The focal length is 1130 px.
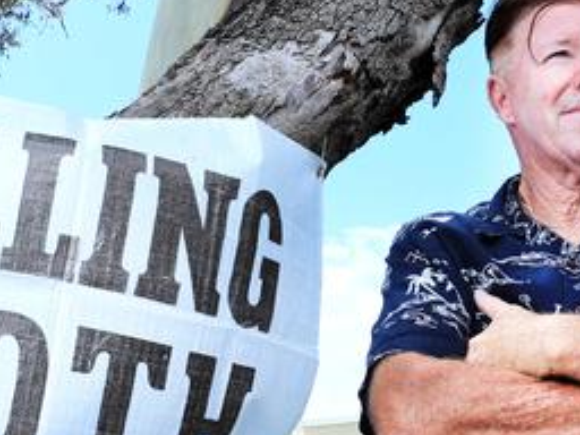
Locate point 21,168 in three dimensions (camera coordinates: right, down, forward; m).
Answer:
(-0.47, -0.08, 1.98)

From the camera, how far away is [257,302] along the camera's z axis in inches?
83.6

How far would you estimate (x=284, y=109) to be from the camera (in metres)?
2.38

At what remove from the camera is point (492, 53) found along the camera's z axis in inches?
82.9

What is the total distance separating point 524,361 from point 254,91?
3.31ft

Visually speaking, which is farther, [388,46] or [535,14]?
[388,46]

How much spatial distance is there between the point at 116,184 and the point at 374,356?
1.95 ft

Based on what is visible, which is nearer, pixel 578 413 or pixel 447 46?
pixel 578 413

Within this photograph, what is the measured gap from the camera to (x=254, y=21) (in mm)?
2561

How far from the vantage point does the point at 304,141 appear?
7.96 ft

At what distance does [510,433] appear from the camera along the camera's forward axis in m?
1.53

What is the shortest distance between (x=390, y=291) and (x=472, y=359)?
222 millimetres

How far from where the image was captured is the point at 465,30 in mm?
2779

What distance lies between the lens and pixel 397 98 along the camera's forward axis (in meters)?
2.65

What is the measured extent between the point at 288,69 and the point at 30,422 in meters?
0.97

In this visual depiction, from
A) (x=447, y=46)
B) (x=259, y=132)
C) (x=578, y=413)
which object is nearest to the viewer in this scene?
(x=578, y=413)

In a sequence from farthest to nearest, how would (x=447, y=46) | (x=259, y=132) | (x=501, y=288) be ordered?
1. (x=447, y=46)
2. (x=259, y=132)
3. (x=501, y=288)

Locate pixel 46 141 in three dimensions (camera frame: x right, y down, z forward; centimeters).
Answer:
(-43, -13, 201)

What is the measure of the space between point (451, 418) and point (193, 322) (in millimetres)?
605

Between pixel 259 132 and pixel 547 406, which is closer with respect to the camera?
pixel 547 406

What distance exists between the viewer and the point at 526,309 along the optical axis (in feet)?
5.70

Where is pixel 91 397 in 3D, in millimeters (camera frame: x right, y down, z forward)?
(-334, 304, 1897)

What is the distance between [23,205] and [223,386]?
48 centimetres
